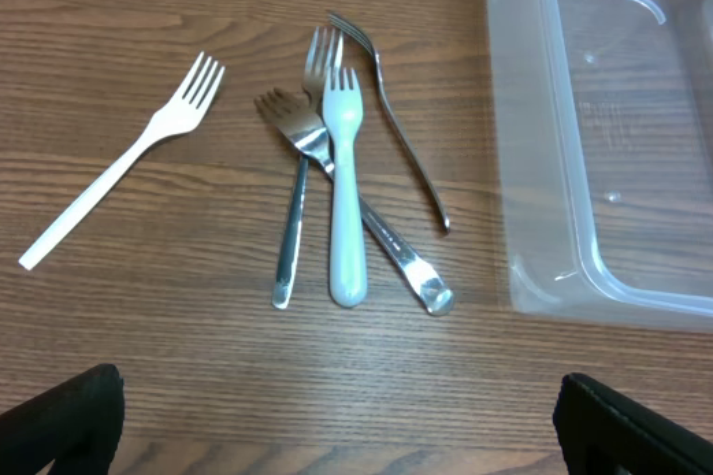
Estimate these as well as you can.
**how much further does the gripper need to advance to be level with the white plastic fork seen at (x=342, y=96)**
Estimated 22.4 centimetres.

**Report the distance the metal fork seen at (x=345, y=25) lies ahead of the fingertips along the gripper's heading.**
I'd say 29.5 centimetres.

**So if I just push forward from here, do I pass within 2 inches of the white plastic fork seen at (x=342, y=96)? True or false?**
True

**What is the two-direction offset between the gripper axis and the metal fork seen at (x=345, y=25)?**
The in-plane displacement from the gripper axis to the metal fork seen at (x=345, y=25) amounts to 0.3 centimetres right and 6.3 centimetres up.

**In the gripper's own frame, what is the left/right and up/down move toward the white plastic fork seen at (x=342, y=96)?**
The gripper should go 0.1 centimetres right and 2.3 centimetres up.

